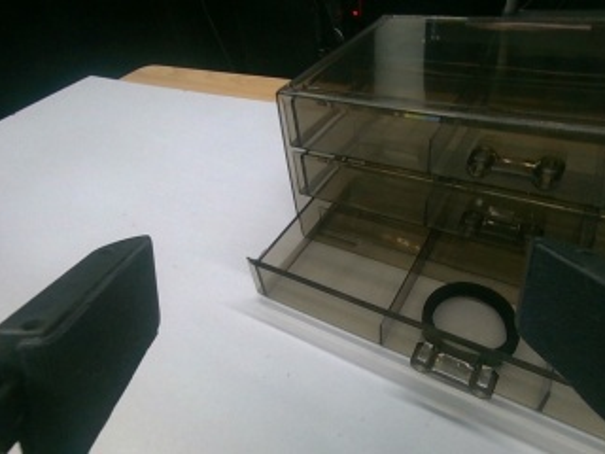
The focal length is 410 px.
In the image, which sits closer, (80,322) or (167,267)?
(80,322)

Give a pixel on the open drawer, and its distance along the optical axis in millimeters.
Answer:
(382,292), 233 millimeters

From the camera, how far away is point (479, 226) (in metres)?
0.193

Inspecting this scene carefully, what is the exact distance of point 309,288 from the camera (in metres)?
0.204

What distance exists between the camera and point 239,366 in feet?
0.690

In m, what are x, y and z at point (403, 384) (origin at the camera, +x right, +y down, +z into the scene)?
(0.047, 0.074, 0.193)

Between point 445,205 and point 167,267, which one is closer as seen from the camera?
point 445,205

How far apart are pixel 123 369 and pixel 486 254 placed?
0.200 meters

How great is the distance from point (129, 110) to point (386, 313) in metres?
0.423

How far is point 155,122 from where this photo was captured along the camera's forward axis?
1.470 ft

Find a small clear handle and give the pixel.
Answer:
(456,366)

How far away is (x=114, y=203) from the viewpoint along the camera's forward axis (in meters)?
0.338

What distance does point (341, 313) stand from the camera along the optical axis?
0.205 metres

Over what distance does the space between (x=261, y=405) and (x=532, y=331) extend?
0.139 metres

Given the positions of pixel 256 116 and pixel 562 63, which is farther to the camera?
pixel 256 116

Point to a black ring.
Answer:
(469, 322)

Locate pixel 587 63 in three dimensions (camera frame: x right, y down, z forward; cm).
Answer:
(16.2, -9.3, 23.8)

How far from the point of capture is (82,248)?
297 millimetres

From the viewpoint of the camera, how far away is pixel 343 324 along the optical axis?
8.37 inches

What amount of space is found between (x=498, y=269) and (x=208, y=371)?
0.533ft
